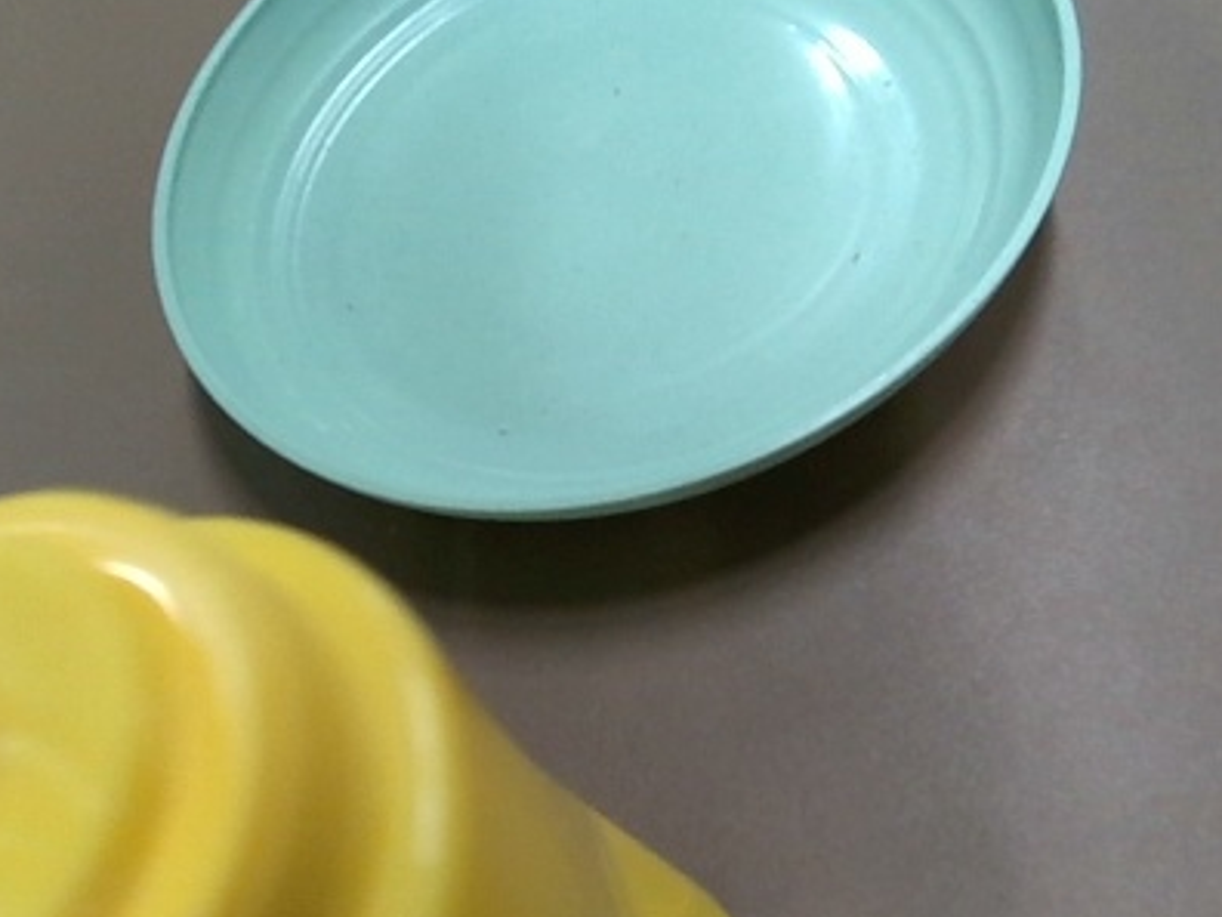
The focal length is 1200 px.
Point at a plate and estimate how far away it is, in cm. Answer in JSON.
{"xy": [600, 168], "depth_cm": 26.9}
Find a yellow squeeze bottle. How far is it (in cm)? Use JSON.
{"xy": [134, 903], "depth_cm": 6.0}
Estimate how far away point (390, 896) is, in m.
0.067
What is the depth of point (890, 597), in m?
0.219
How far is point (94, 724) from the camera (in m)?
0.064
